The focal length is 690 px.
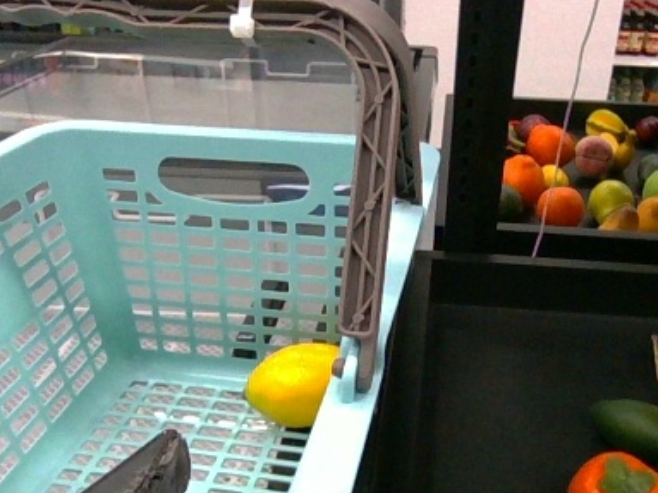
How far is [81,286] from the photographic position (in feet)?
1.66

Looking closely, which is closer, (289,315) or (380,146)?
(380,146)

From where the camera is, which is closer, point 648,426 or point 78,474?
point 78,474

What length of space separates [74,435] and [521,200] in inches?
34.82

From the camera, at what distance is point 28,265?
1.492ft

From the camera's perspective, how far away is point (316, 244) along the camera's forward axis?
1.527 ft

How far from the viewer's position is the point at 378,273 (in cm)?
21.8

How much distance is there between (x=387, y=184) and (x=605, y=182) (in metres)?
1.04

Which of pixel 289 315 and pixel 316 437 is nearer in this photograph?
pixel 316 437

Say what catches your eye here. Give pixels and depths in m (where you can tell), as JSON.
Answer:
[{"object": "light-blue basket", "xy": [55, 325], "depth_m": 0.480}, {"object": "black shelf tray", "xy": [502, 411]}, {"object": "bright-yellow oval lemon", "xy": [292, 383], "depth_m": 0.449}]

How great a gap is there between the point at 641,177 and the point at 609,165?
71 mm

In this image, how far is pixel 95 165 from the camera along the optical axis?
19.09 inches

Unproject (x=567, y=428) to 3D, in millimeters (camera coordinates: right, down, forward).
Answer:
(253, 192, 691)

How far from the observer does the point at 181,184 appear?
1.657 ft

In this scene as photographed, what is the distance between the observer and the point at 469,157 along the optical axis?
2.841ft

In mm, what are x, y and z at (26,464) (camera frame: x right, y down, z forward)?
(-188, 137, 435)

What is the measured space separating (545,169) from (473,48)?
0.52 m

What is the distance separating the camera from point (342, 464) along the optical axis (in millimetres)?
202
